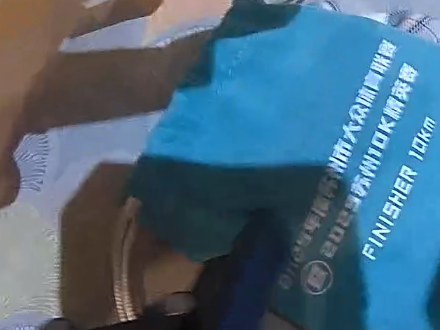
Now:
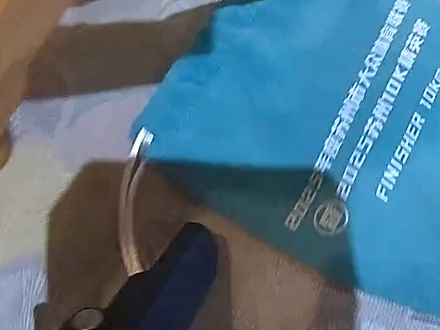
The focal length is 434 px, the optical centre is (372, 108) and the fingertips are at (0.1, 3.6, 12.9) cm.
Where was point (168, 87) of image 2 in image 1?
[161, 130]
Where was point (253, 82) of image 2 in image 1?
[238, 137]
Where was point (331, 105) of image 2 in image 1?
[317, 163]
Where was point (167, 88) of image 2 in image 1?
[160, 131]
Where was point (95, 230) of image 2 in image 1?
[96, 274]
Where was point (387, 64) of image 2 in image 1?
[373, 115]
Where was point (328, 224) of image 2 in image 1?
[314, 284]
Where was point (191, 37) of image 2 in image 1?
[181, 74]
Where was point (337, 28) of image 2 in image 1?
[321, 79]
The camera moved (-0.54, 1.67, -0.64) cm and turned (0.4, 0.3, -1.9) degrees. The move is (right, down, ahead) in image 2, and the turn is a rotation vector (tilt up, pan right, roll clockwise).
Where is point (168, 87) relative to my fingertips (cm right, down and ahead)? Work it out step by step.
Same point in image 1: (161, 130)
Lens distortion: too large to triangulate
Depth by eye: about 12.5 cm
Right of the camera: about -6.4 cm
Down from the camera: about -0.7 cm
From the fingertips = (right, down, depth) - fingertips = (-6.4, -0.7, 12.5) - (0.1, 3.6, 12.9) = (-6.5, -4.3, -0.4) cm
Is that point where the fingertips would close? no
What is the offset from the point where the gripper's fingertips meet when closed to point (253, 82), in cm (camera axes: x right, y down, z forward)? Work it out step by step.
Same point in image 1: (238, 137)
Lens distortion: small
Without the rotation = (238, 137) rotated by (-0.4, -0.3, 1.9) degrees = (235, 136)
Shift in y = 136 - 82 = 54 px
Pixels from centre = 136 - 108 = 28 px
Depth = (focal length * move down - pixels from centre * move ahead) / shift = (434 * 1.67 - 28 * (-0.64)) / 54 = (724.78 - (-17.92)) / 54 = 742.7 / 54 = 13.8 cm
Right of the camera = (x - centre x) * depth / focal length = (253 - 372) * 13.8 / 434 = -3.8 cm
Down from the camera = (y - centre y) * depth / focal length = (82 - 108) * 13.8 / 434 = -0.8 cm
From the fingertips = (right, down, depth) - fingertips = (-3.8, -0.8, 13.8) - (0.1, 3.6, 12.9) = (-3.9, -4.4, 0.9) cm
Is that point where the fingertips would close? no
